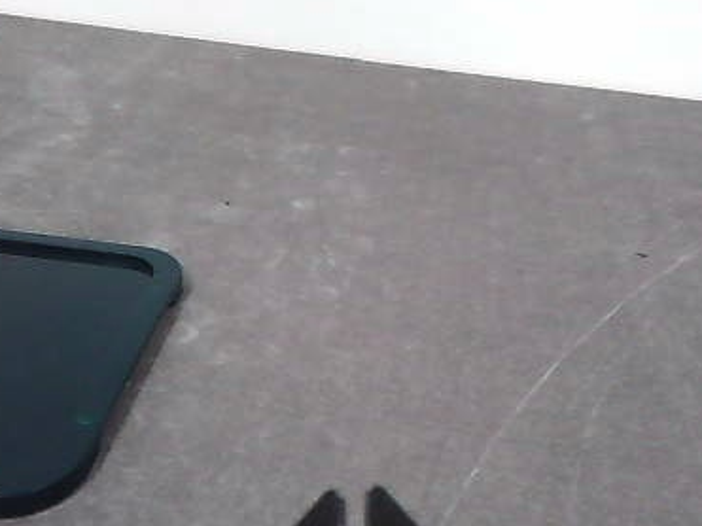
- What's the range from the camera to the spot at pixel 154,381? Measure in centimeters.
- 32.7 centimeters
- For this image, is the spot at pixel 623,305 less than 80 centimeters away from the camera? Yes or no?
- yes
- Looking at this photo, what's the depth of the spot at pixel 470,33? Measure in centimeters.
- 67.7 centimeters
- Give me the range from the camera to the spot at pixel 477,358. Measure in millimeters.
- 361 millimeters
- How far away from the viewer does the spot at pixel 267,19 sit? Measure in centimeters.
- 68.8 centimeters
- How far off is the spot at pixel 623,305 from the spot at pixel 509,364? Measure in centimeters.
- 8.5 centimeters
